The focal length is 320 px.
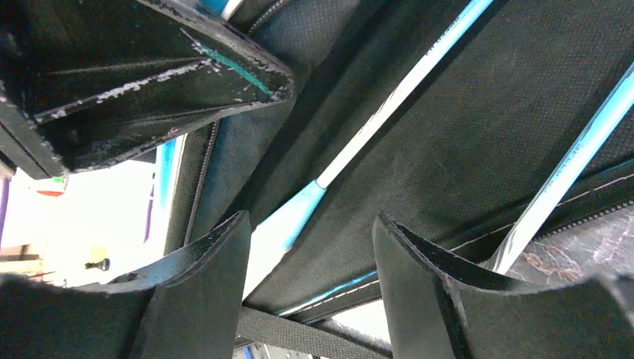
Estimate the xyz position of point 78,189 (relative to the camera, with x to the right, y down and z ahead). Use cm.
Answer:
(-51.1, 1.9, 69.2)

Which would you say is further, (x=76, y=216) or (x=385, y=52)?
(x=76, y=216)

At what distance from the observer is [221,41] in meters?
0.099

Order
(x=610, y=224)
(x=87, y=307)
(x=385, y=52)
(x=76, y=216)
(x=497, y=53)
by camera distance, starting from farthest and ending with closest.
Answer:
(x=76, y=216), (x=385, y=52), (x=497, y=53), (x=610, y=224), (x=87, y=307)

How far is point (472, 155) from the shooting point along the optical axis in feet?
0.480

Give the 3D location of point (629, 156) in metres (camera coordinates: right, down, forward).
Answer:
(0.110, -0.008, 0.112)

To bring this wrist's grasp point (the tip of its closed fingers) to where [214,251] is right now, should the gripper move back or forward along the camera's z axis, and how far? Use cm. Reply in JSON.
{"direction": "back", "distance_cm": 5.5}

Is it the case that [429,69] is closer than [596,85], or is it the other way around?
[596,85]

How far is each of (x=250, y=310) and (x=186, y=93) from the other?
0.163 metres

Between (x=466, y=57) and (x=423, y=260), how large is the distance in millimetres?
103

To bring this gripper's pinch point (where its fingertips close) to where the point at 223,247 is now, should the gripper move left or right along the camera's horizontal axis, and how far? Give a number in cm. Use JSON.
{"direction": "left", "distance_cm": 2.7}

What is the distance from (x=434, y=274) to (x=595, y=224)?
0.083 m

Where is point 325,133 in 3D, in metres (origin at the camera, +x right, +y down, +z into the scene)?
(0.005, -0.025, 0.173)

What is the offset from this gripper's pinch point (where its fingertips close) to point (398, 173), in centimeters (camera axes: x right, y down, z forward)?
(4.5, -2.0, 1.7)

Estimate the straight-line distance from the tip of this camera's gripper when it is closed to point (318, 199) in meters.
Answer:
0.033

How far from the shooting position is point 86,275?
512mm

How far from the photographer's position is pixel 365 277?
181 mm

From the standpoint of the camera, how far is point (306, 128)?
7.20 inches

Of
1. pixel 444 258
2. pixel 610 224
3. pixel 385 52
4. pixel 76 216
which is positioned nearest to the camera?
pixel 444 258

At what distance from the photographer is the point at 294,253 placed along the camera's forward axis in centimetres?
20.3

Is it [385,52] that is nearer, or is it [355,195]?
[385,52]

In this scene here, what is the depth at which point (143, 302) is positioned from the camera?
0.055m

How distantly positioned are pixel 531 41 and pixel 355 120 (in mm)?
84

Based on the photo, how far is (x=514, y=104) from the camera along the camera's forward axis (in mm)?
137

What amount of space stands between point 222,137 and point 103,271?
47.8 centimetres

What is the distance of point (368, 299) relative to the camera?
178 mm
